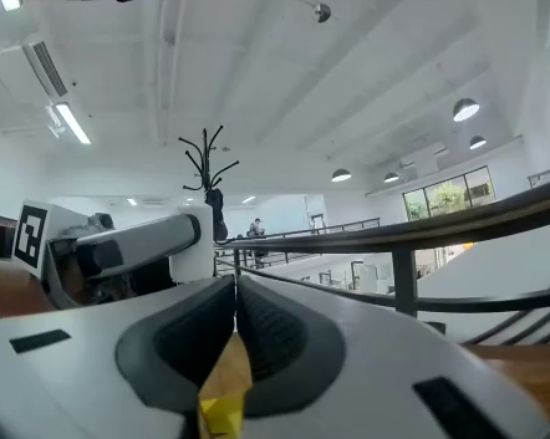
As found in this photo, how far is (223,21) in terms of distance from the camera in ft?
5.95

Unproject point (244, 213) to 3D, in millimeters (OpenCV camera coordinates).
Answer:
(-1040, -200, 6460)

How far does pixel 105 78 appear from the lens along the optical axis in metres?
1.83

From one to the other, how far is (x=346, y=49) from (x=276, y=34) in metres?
1.51

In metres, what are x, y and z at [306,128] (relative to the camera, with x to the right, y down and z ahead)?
(1.072, -2.743, 5.430)

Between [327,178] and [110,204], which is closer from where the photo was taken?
[110,204]

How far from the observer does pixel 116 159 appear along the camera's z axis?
150.54 inches

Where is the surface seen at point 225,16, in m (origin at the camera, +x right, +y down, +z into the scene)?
(-0.564, -3.007, 1.744)

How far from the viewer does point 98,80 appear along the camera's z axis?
1.78m

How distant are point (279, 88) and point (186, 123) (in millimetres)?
2505

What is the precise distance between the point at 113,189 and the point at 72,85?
3032 mm

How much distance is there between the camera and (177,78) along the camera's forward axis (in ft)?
8.55

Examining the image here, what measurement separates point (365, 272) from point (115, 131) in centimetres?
1089.9

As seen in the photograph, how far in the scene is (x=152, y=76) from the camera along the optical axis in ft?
7.03

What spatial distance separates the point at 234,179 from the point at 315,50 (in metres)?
4.10

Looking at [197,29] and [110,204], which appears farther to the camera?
[110,204]

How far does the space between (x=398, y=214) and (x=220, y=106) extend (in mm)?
8689

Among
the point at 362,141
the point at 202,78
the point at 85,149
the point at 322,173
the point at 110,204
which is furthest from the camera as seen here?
the point at 322,173

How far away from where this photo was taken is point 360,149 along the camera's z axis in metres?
6.81

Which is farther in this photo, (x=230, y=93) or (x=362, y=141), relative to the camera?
(x=362, y=141)

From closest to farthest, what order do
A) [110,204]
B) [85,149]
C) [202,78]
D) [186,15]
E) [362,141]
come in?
[186,15]
[202,78]
[85,149]
[110,204]
[362,141]

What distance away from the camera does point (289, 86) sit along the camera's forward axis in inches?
144.54

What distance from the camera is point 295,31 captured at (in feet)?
7.54
